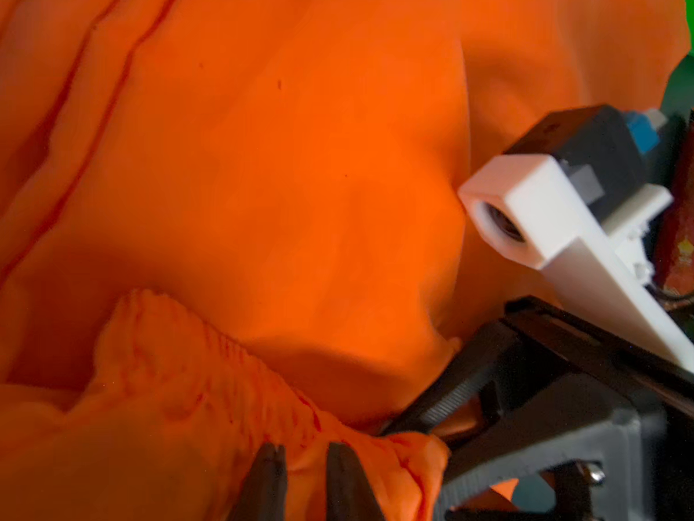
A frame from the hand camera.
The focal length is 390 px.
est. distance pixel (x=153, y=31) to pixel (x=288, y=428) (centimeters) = 10.0
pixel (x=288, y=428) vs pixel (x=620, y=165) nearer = pixel (x=288, y=428)
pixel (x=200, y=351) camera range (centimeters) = 9.9
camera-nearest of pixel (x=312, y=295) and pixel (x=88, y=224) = pixel (x=88, y=224)
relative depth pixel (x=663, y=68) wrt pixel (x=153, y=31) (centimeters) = 18.7
